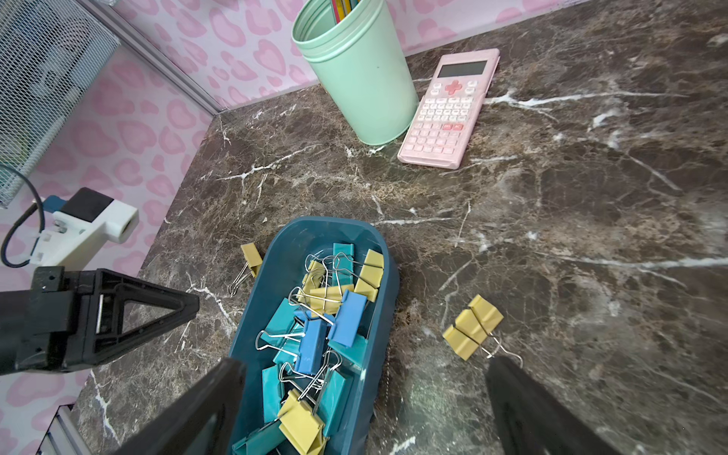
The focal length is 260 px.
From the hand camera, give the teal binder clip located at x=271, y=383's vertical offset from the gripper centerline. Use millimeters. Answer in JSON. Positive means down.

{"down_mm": 192}

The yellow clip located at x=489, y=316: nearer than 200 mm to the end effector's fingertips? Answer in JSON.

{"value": true}

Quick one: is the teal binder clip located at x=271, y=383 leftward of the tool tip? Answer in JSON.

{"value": true}

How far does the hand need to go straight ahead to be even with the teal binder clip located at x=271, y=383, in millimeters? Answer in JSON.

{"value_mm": 125}

